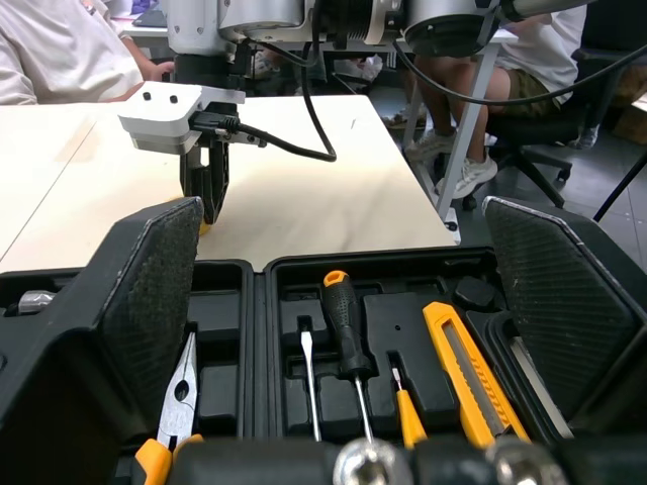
the point at (517, 349) depth estimate: 245 mm.
the point at (47, 284) depth estimate: 284 mm.
the point at (267, 281) depth estimate: 277 mm.
the point at (208, 132) depth estimate: 282 mm.
the point at (389, 30) depth estimate: 293 mm.
the point at (537, 86) depth estimate: 1276 mm.
estimated depth of the point at (39, 295): 278 mm.
